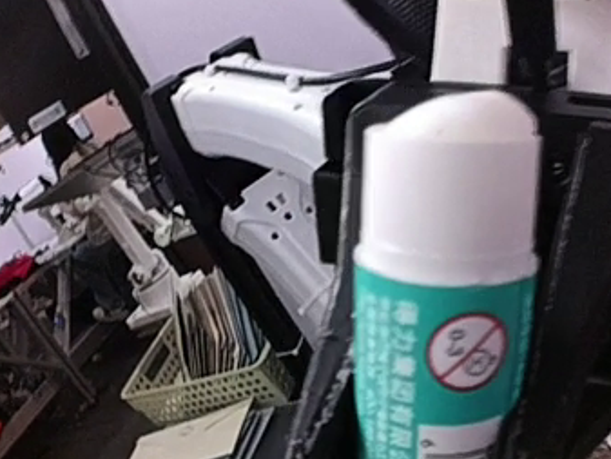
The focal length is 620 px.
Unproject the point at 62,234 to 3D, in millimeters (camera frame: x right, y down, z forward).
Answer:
(-1395, 27, 3391)

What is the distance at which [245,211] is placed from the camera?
0.458 metres

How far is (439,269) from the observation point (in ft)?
0.223

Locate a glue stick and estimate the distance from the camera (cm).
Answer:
[441,403], 7.2 cm

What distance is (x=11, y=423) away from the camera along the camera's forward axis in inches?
113.60

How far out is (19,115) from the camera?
0.740 m

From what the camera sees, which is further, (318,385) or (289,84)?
(289,84)

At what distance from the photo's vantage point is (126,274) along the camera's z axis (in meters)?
3.320

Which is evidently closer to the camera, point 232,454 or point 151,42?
point 151,42

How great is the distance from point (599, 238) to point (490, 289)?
0.034m

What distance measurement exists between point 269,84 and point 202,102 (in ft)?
0.162

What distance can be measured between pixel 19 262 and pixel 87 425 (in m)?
1.033

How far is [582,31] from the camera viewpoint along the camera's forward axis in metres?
0.123

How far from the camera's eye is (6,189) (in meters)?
3.586

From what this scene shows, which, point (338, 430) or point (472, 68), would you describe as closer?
point (338, 430)

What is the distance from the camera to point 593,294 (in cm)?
8.4

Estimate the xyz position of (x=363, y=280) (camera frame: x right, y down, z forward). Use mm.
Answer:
(7, 6, 75)

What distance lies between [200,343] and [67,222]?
2.756 m
